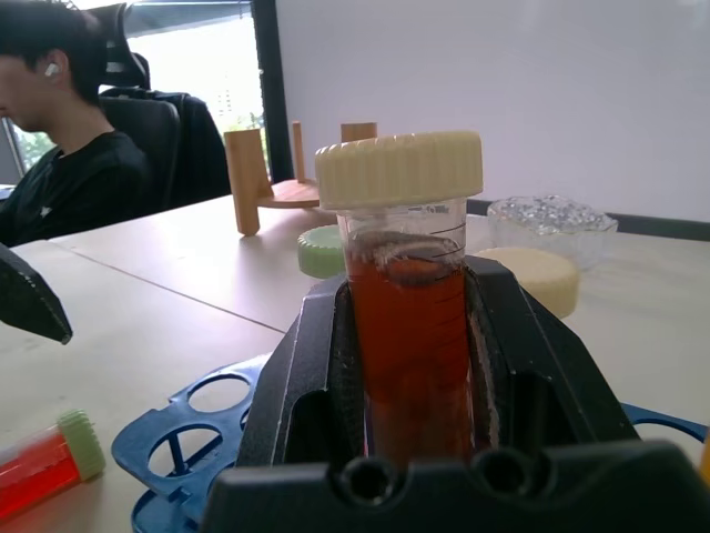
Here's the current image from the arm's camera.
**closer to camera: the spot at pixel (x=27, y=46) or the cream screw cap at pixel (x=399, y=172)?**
cream screw cap at pixel (x=399, y=172)

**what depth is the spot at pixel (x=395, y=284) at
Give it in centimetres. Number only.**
7.9

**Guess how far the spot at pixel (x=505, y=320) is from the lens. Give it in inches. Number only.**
2.8

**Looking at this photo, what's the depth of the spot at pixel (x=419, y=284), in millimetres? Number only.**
79

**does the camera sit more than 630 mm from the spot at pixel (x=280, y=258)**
No.

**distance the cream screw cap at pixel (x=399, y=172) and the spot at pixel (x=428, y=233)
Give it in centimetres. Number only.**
1.3

